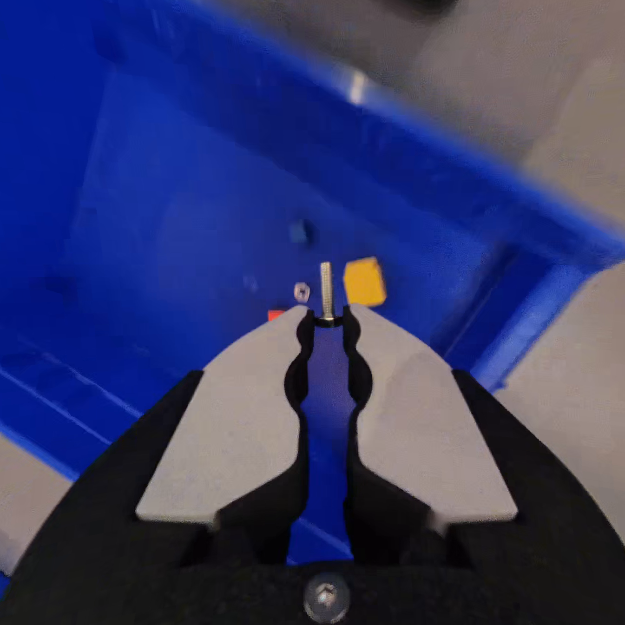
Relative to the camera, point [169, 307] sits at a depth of 0.274m.
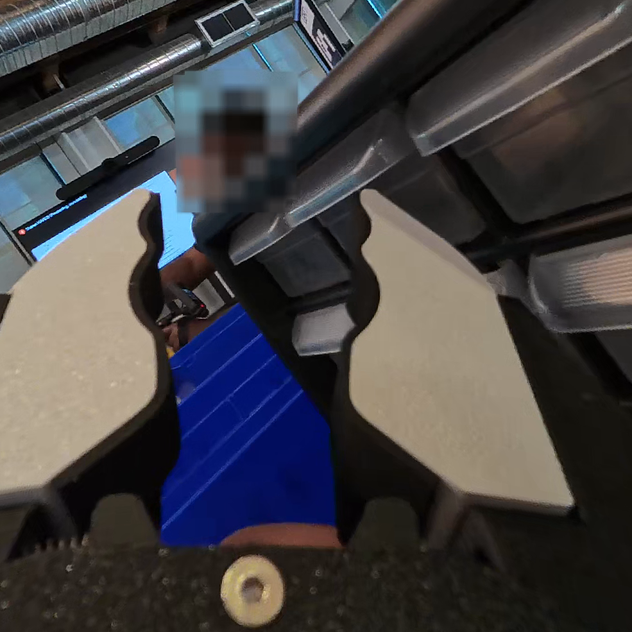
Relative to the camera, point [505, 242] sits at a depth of 0.126m.
